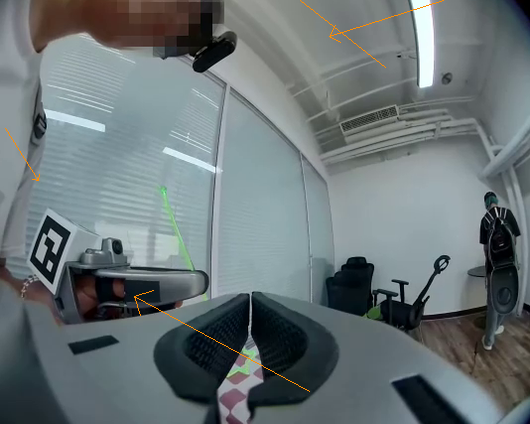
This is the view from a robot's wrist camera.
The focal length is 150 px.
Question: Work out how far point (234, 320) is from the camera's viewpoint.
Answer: Approximately 3.0 inches.

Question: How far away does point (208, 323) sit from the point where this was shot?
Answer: Approximately 2.3 inches.

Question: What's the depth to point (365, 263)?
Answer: Approximately 77.0 inches.

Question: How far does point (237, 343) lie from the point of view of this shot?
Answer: Approximately 3.0 inches.

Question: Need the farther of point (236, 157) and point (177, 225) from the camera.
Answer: Point (236, 157).

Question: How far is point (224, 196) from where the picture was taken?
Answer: Approximately 28.2 inches.

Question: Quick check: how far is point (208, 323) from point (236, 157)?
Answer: Approximately 34.2 inches.

